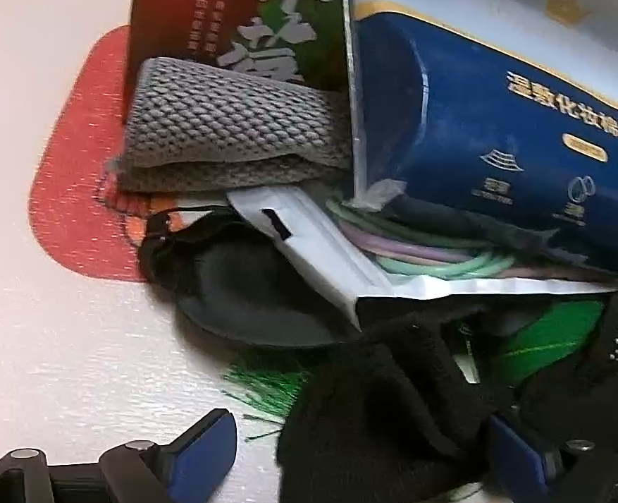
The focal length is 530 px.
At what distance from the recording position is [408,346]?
0.527 ft

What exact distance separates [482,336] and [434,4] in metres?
0.124

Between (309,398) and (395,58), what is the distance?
0.112 m

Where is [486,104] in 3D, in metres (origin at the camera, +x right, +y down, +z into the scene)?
(0.054, -0.046, 0.152)

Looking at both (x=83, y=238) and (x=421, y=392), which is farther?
(x=83, y=238)

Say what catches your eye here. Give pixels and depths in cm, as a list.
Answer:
- black cloth [371,447]: 15.9 cm
- white pouch [328,257]: 17.0 cm

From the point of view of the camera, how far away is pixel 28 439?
0.146 metres

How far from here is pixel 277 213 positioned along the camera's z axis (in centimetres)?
19.2

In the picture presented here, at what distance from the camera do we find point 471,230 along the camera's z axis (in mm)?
167

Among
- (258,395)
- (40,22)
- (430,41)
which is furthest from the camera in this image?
(40,22)

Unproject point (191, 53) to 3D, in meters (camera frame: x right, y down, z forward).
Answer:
(-0.050, -0.082, 0.204)

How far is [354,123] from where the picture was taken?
17.0 cm

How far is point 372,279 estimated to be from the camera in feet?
0.533

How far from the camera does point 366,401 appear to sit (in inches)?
6.31

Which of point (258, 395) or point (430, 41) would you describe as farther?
point (258, 395)

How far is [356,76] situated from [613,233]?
10.4 centimetres

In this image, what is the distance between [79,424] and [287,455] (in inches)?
2.75

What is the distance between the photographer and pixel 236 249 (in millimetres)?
192
